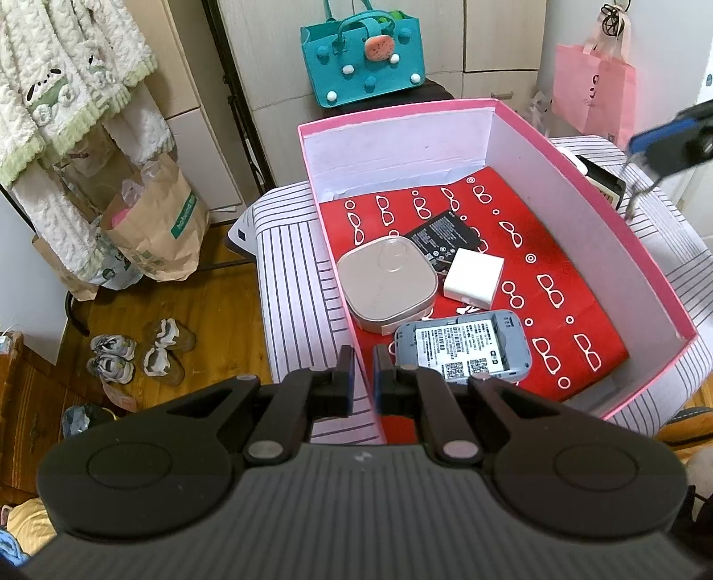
Order point 207,345 and point 366,221 by distance to the camera: which is closest?
Answer: point 366,221
Tell me: point 362,535 or point 157,23, which is nearer the camera?
Answer: point 362,535
Is point 165,437 in excess of 3 centimeters from the lens? Write 1 for yes and 0 for no.
Answer: 1
What is the distance between the camera and point 260,283? [cm]
Answer: 31.3
distance camera point 395,170
[cm]
Answer: 33.6
